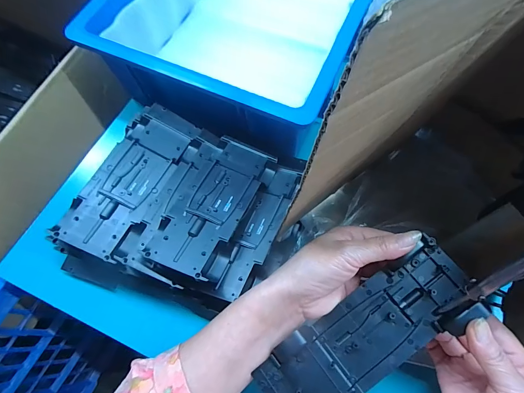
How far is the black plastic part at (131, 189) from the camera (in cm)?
34.8
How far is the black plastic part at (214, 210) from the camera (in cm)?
33.5
